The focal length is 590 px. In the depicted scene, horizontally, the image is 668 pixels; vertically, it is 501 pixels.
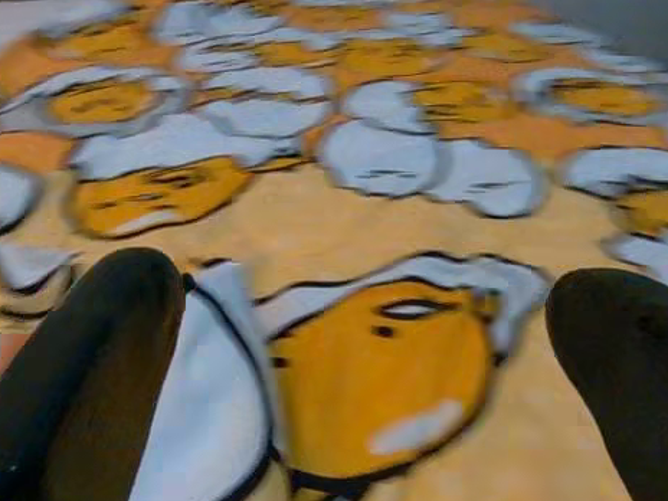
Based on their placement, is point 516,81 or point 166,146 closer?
point 166,146

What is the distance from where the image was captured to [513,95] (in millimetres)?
622

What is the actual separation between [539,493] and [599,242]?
0.203m

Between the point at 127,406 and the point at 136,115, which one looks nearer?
the point at 127,406

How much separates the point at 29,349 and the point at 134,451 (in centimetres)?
2.2

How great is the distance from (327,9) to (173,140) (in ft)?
1.695

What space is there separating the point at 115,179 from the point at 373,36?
48.8 cm

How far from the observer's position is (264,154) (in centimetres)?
48.6

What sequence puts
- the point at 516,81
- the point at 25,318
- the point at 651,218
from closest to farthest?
the point at 25,318 → the point at 651,218 → the point at 516,81

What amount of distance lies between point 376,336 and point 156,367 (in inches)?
8.56

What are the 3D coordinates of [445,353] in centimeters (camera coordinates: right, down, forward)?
(5.5, 5.1, 29.1)

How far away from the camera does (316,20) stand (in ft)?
2.796

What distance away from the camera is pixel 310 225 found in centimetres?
39.7

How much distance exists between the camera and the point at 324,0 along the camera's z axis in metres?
0.954

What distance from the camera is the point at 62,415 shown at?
0.060 m

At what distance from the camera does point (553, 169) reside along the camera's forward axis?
476 millimetres

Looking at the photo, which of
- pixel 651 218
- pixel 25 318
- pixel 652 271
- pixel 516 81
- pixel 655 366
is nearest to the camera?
pixel 655 366

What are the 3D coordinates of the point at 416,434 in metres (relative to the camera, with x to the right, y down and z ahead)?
(0.036, 0.079, 0.254)

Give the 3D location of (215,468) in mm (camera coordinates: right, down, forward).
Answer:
(-37, 68, 182)

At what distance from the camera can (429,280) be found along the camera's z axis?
34.0 centimetres

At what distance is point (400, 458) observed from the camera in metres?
0.245

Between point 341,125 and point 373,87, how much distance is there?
4.64 inches

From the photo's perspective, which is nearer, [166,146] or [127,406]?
[127,406]
